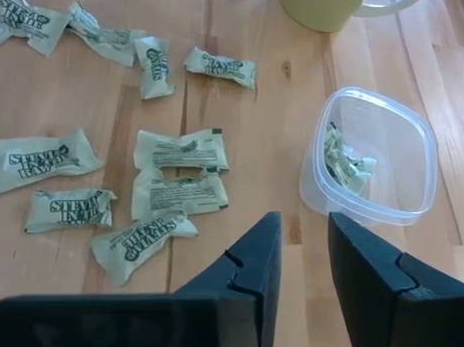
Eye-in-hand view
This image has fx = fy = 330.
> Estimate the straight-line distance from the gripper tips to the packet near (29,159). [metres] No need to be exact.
0.18
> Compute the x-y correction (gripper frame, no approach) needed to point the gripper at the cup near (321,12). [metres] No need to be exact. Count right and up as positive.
0.03, 0.09
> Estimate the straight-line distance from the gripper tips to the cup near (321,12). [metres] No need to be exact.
0.26
